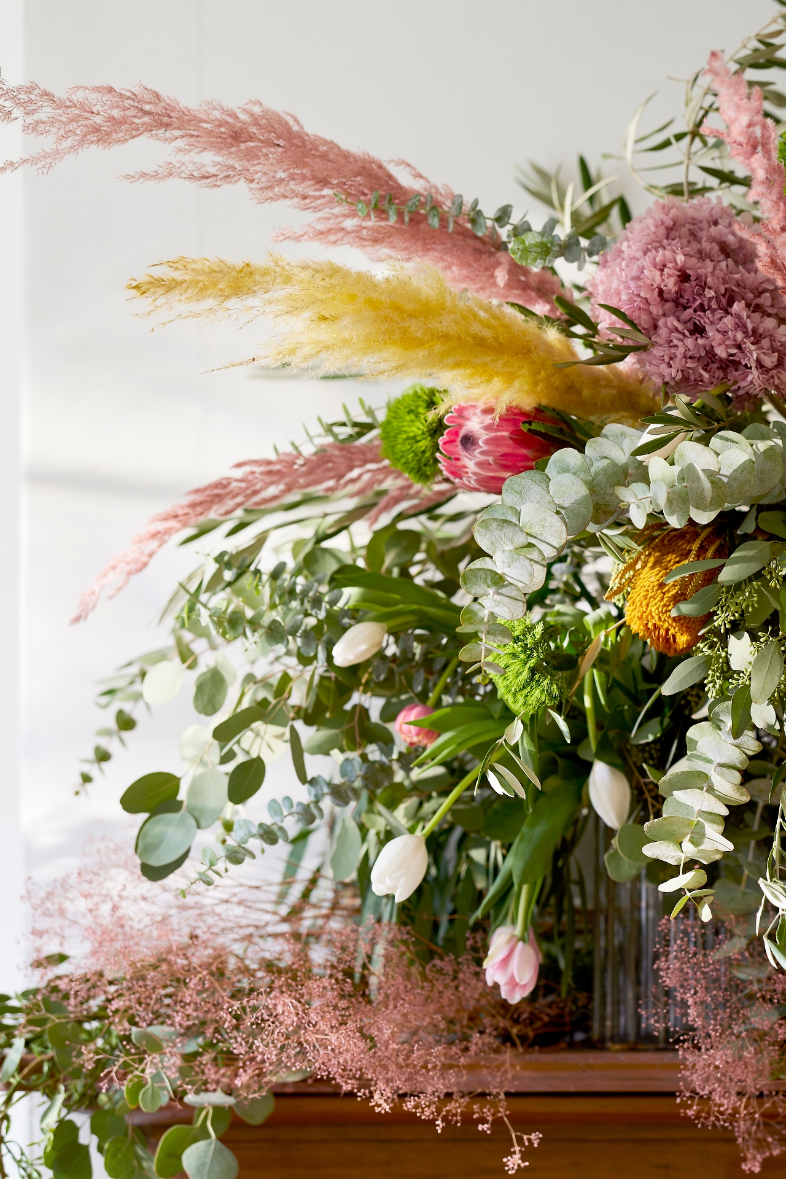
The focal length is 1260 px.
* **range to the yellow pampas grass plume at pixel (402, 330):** 0.904 m
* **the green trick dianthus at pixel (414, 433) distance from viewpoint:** 1.094 m
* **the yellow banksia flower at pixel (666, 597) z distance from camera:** 0.915 m
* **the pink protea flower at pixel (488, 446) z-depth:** 0.979 m
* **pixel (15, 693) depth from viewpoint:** 1.604 m
